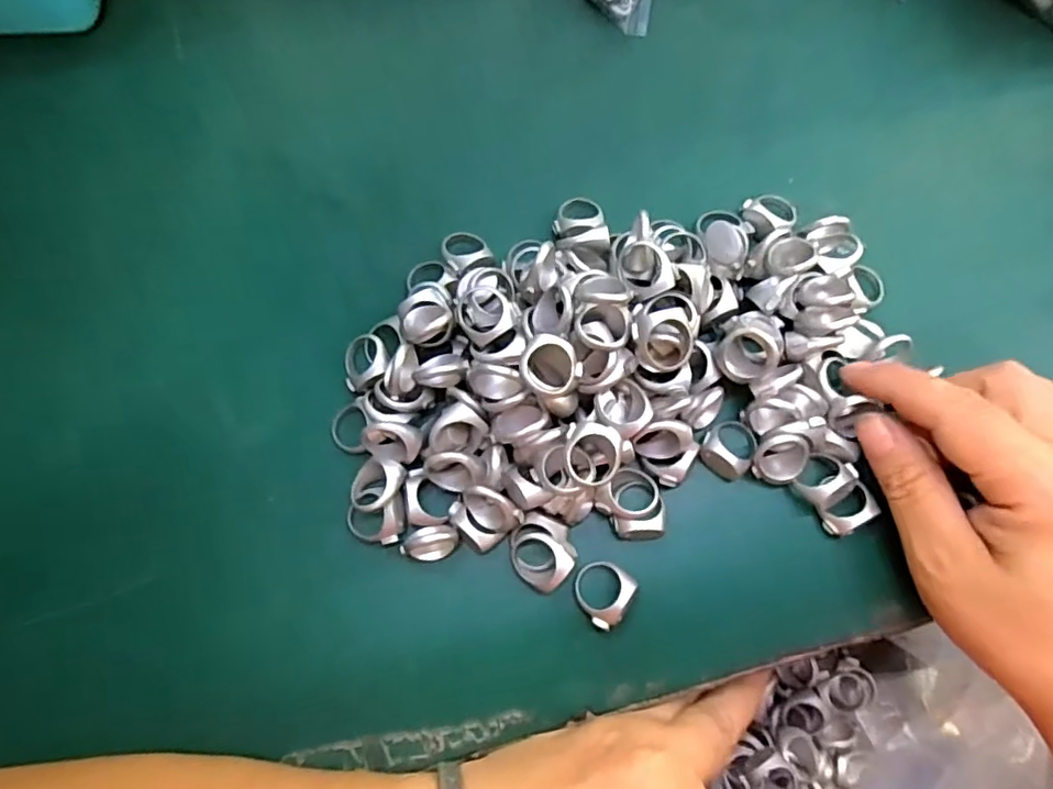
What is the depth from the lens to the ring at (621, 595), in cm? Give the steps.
Edges: (627, 572), (593, 626)
Real size parallel to the image plane ~ 2.4 cm
Size in the image = sqrt((627 - 593)**2 + (626 - 572)**2) = 64 px
Focal length ~ 650 px
Distance from the camera = focal length * real size / size in the image = 650 * 2.4 / 64 = 24.4 cm
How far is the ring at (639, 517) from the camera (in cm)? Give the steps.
Edges: (636, 469), (636, 539)
Real size parallel to the image plane ~ 2.7 cm
Size in the image = 539 - 469 = 70 px
Distance from the camera = focal length * real size / size in the image = 650 * 2.7 / 70 = 25.1 cm
